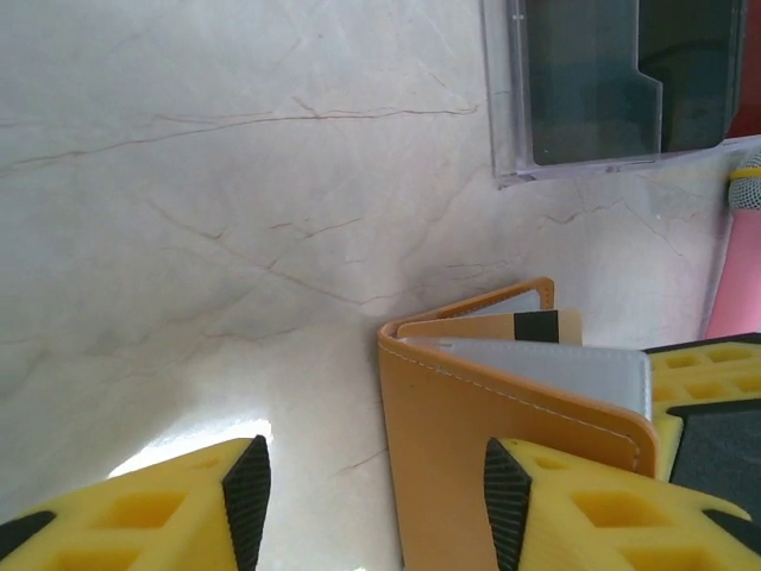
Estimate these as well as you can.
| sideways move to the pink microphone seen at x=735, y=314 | right by 0.23 m |
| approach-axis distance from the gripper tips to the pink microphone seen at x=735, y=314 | 0.19 m |
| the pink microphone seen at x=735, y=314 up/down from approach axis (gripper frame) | down by 0.07 m |
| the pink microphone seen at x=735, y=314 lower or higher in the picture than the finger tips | higher |
